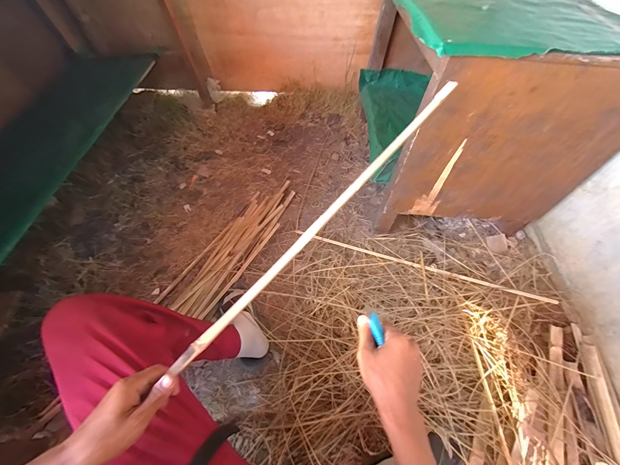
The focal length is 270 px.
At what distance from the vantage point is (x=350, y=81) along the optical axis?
1456 mm

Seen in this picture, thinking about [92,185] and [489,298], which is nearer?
[489,298]

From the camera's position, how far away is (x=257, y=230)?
101.4 centimetres

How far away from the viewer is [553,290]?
0.786m

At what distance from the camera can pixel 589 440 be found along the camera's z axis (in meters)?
0.603

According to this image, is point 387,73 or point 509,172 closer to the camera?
point 509,172

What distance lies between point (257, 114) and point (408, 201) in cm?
104.2

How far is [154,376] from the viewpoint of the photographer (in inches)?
14.00

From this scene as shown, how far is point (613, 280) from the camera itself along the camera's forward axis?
26.61 inches

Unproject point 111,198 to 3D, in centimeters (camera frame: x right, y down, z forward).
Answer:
(-81.2, -14.1, 108.9)

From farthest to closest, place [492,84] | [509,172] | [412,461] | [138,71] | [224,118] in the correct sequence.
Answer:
[224,118], [138,71], [509,172], [492,84], [412,461]

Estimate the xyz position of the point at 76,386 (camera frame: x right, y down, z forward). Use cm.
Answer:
(-39.1, 25.8, 44.6)

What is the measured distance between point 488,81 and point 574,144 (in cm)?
31.6

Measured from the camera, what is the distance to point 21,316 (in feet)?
2.736

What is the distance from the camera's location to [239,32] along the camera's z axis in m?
1.291

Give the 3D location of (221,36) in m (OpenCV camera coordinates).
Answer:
(-0.429, -0.950, 1.290)

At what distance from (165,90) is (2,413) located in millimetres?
1572

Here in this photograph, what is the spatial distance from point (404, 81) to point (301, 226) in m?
0.837

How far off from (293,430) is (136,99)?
172.7cm

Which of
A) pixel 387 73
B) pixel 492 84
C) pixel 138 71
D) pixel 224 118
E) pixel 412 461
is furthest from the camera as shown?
pixel 224 118

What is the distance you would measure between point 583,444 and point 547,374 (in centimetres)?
14.0

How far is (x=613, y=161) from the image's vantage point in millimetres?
701

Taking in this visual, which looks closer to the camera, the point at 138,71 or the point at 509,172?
the point at 509,172
